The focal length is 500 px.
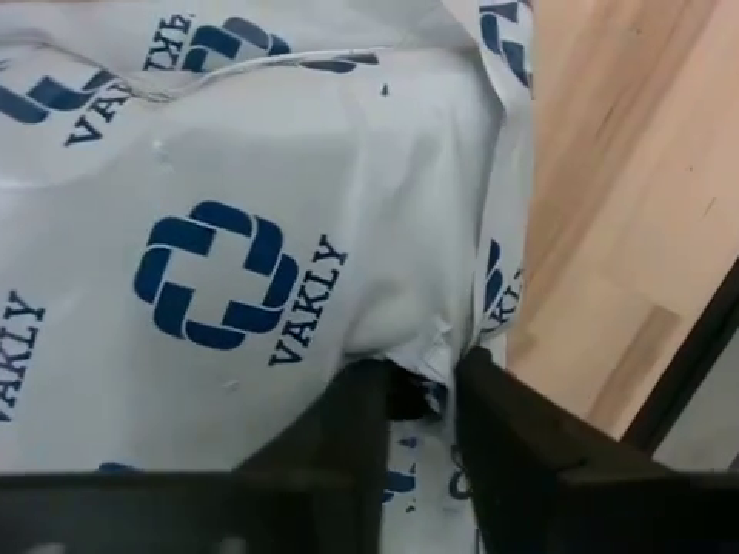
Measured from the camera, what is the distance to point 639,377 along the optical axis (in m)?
0.147

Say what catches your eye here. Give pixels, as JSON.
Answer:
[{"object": "packet", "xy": [187, 231]}]

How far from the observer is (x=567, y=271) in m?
0.126

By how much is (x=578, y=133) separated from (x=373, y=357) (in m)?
0.068

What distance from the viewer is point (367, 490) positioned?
63mm

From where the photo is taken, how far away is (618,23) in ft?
0.340

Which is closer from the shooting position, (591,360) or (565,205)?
(565,205)

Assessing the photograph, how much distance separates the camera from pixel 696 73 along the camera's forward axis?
0.112 meters

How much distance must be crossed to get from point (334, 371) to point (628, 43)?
0.304 ft

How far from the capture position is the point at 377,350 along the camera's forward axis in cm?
9.4

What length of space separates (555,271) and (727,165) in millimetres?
50

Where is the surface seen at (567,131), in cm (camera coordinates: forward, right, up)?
(11.1, 4.4, 3.3)

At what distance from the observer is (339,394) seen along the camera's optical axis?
0.259 ft

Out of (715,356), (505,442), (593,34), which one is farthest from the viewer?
(715,356)

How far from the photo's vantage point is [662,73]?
110mm

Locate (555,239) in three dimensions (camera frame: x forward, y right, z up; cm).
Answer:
(12.2, 4.5, 0.9)

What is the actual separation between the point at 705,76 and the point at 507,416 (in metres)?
0.096

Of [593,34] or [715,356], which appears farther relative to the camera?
[715,356]
